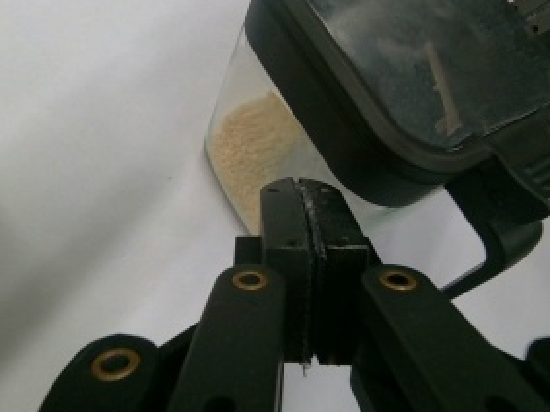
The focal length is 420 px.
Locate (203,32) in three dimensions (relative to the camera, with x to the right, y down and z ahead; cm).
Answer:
(-3.5, -8.4, 20.3)

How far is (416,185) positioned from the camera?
0.10 meters

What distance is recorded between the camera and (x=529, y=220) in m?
0.09

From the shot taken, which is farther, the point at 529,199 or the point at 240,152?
the point at 240,152

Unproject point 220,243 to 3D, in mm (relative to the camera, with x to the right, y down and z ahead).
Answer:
(-21, 15, 161)

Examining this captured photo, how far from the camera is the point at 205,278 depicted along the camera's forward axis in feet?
0.50

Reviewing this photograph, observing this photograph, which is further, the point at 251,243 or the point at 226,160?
the point at 226,160

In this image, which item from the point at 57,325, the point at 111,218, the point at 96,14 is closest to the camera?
the point at 57,325

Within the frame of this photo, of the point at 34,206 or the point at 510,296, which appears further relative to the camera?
the point at 510,296

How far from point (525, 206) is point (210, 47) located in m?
0.16

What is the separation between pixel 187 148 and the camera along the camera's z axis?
0.17m

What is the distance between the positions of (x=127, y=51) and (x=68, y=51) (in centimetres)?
2.4

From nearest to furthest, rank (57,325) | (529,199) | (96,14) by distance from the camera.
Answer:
1. (529,199)
2. (57,325)
3. (96,14)

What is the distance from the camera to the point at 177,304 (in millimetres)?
147

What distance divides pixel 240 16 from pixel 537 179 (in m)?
0.17

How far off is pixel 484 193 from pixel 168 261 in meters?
0.10

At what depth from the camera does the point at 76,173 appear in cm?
15.4

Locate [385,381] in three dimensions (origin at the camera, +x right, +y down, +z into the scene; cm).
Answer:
(1.8, 2.9, 7.1)

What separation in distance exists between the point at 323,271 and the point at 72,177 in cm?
11.5

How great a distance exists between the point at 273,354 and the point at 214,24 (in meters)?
0.19

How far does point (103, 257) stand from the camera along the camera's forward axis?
145mm

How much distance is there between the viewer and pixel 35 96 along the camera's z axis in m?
0.16

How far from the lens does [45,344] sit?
0.13 m
